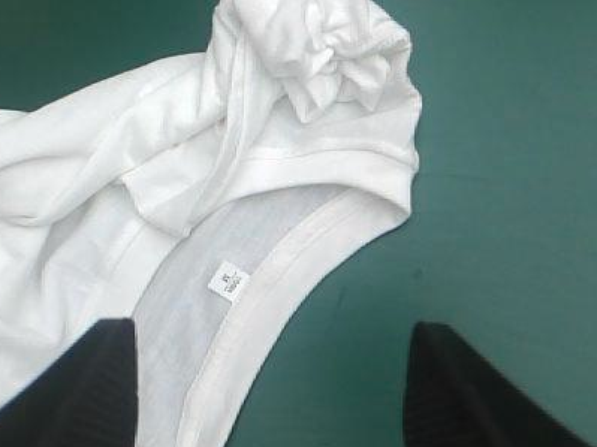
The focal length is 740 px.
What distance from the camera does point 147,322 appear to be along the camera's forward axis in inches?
14.01

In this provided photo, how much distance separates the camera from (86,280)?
1.167 feet

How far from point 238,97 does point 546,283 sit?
0.537ft

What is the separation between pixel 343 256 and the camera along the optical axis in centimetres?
35.3

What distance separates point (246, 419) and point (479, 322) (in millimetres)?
116

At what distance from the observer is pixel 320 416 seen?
347mm

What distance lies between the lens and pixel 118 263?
355mm

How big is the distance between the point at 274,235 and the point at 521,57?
147mm

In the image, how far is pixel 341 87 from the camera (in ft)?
1.163

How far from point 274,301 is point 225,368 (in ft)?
0.126

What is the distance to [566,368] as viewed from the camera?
13.35 inches

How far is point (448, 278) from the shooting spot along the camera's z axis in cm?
35.0

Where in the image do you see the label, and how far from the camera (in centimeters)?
(223, 286), 35.4 centimeters

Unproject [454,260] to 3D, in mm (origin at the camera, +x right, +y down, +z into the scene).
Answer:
(72, 17, 351)

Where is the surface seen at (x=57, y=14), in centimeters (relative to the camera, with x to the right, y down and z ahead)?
(-13.1, -11.4, 39.2)
